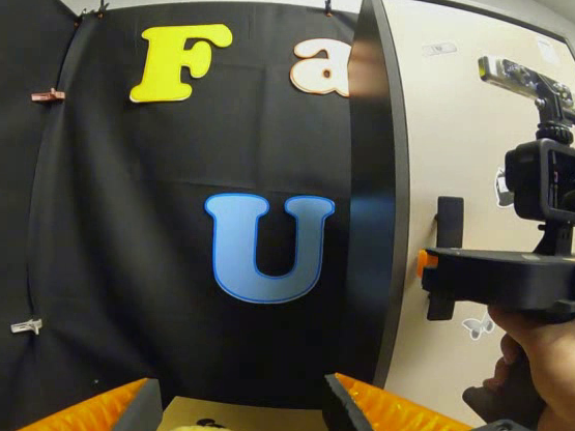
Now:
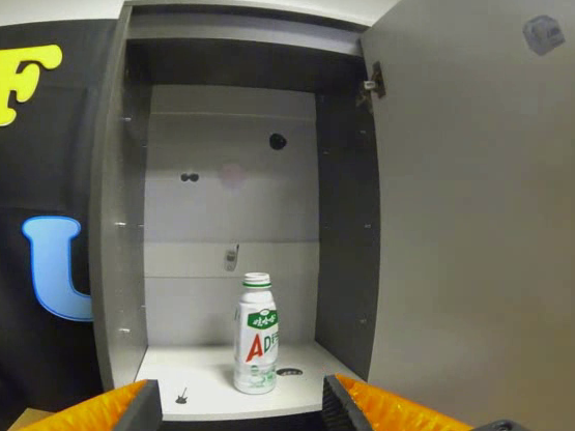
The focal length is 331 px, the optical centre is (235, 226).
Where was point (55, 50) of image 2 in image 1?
[223, 29]
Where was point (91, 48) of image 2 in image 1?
[260, 29]
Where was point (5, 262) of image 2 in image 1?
[182, 241]
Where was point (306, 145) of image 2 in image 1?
hidden
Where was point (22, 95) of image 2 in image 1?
[196, 71]
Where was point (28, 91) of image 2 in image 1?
[202, 68]
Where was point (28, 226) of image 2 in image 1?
[212, 203]
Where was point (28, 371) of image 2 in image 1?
[191, 358]
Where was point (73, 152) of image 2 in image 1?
[261, 131]
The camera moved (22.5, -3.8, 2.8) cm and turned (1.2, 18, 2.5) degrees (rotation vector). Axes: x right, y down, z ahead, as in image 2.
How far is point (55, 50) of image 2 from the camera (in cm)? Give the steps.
In image 1: (223, 29)
Lens distortion: too large to triangulate
Depth by eye: about 77.3 cm
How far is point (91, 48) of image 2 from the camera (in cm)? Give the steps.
In image 1: (260, 29)
Lens distortion: too large to triangulate
Depth by eye: about 81.0 cm
